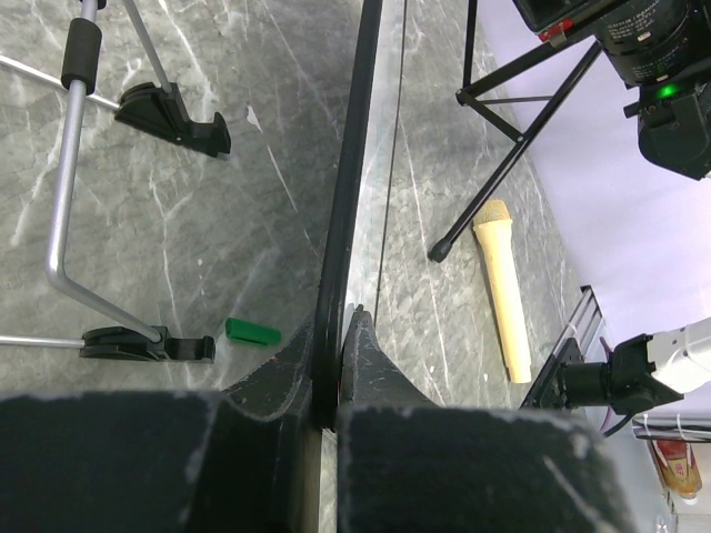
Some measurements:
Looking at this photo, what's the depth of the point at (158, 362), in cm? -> About 26 cm from the camera.
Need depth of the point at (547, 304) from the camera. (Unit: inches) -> I'd estimate 28 in.
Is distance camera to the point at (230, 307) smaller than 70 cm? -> yes
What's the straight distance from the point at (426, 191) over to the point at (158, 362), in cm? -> Best guess: 36 cm.
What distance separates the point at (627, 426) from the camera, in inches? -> Somewhere near 33 in.
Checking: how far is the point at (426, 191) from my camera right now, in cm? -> About 52 cm.
